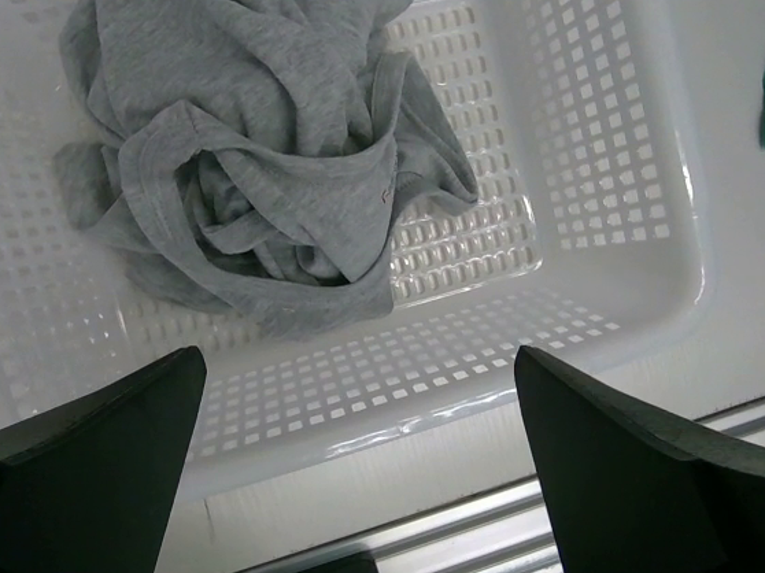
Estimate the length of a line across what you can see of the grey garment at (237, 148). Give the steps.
True span ≈ 23.0 cm
Endpoints: (66, 148), (459, 148)
Span in the image = 459 - 66 = 393 px
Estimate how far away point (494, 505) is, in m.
0.36
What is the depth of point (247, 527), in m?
0.34
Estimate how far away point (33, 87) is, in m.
0.29
